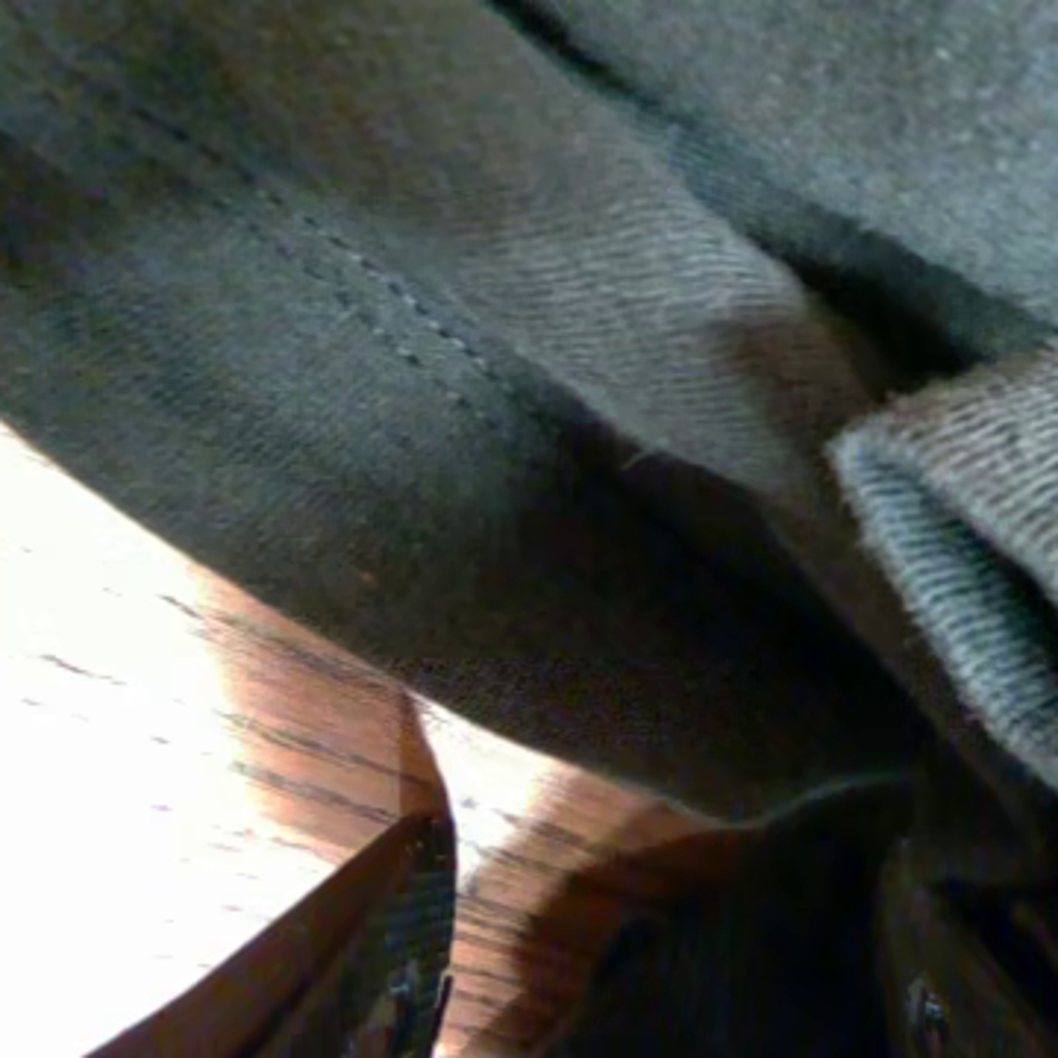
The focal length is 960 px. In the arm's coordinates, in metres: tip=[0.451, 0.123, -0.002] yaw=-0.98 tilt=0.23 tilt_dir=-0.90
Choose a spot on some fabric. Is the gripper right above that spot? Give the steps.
Fabric: at (865, 392)
Spot straight below the gripper: (658, 864)
Error right in the image ≈ 0.011 m
Error up in the image ≈ 0.053 m
Image right, in the arm's axes = (cos(yaw), sin(yaw)) = (cos(-0.98), sin(-0.98)) = (0.557, -0.830)
Image up, in the arm's axes = (-sin(yaw), cos(yaw)) = (0.830, 0.557)
Move = error right * image right + error up * image up = 0.011 * (0.557, -0.830) + 0.053 * (0.830, 0.557) = (0.050, 0.020) m
Goal = tip + move = (0.451, 0.123) + (0.050, 0.020) = (0.501, 0.143) m
Distance to move = sqrt(0.050^2 + 0.020^2) = 0.054 m
Lined up (within 0.02 m)? 0.054 >= 0.02, so no
